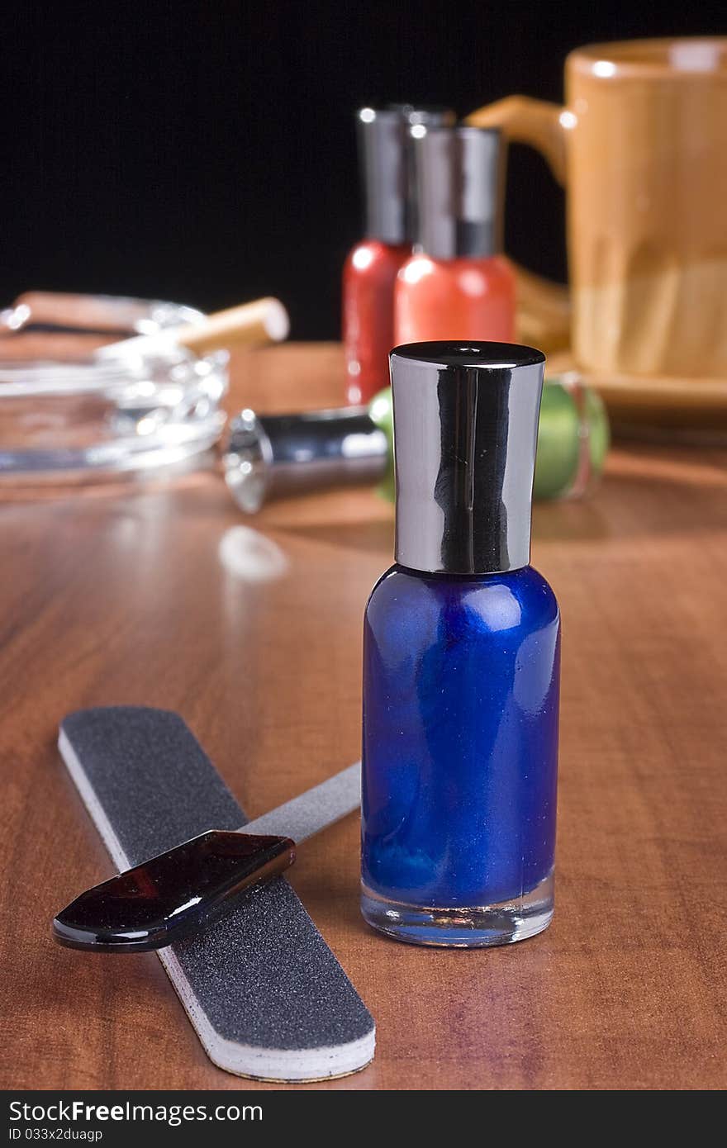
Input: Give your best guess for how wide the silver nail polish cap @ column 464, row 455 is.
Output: 0.7 in
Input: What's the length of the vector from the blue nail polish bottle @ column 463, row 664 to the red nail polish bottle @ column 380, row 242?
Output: 12.5 in
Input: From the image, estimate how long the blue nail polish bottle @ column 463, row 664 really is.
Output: 3.0 in
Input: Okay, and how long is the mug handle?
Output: 2.8 in
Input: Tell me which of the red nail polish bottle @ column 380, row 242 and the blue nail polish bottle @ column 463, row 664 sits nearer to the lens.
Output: the blue nail polish bottle
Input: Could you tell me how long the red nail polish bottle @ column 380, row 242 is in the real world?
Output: 3.0 in
